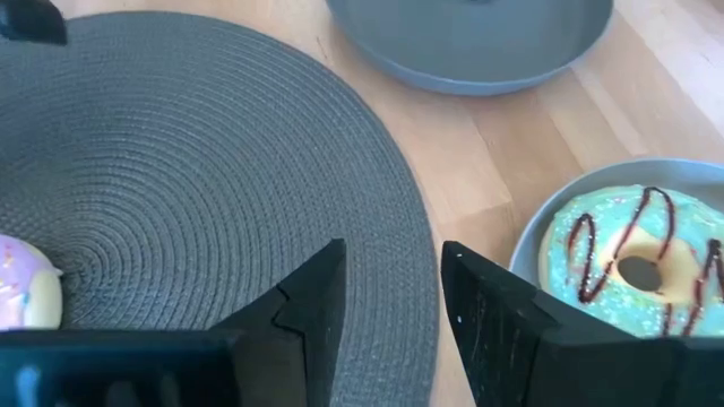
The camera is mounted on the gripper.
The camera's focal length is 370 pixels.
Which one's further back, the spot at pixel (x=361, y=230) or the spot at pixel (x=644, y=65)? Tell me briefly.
The spot at pixel (x=644, y=65) is more distant.
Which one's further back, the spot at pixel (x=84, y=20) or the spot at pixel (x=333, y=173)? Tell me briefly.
The spot at pixel (x=84, y=20) is more distant.
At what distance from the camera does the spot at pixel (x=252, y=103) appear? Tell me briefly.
About 22.5 centimeters.
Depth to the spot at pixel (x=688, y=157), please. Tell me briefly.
I'd estimate 21.3 centimeters.
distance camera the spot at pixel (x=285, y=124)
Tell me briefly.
21.9 centimeters from the camera.
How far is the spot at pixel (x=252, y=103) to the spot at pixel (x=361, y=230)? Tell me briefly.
Around 10.6 centimeters.
